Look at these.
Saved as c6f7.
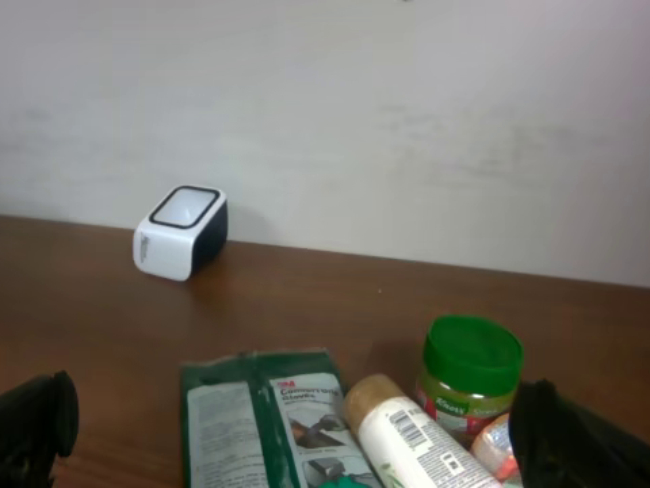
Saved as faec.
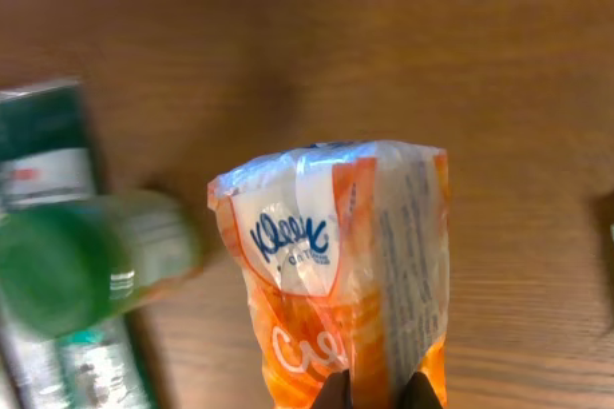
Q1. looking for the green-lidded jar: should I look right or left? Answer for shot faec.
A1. left

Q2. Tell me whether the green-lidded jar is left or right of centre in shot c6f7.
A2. right

